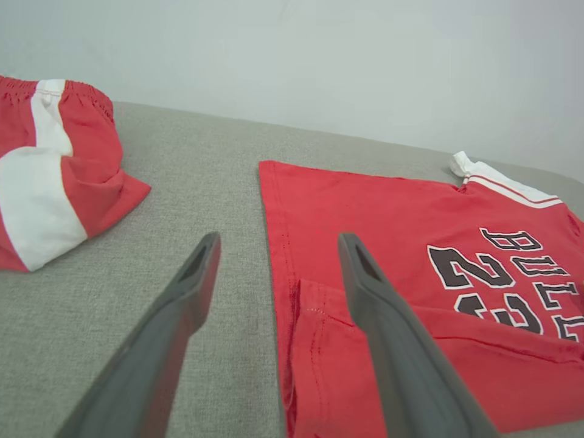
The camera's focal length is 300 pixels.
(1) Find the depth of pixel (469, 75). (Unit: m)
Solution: It's 0.599 m away.
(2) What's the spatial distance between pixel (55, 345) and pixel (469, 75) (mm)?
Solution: Straight line: 752 mm.
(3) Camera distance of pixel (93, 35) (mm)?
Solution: 452 mm, roughly.
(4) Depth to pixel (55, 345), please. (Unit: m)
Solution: About 0.150 m.
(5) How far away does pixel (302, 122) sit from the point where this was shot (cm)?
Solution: It's 61.0 cm away.
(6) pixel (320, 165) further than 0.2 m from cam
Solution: Yes
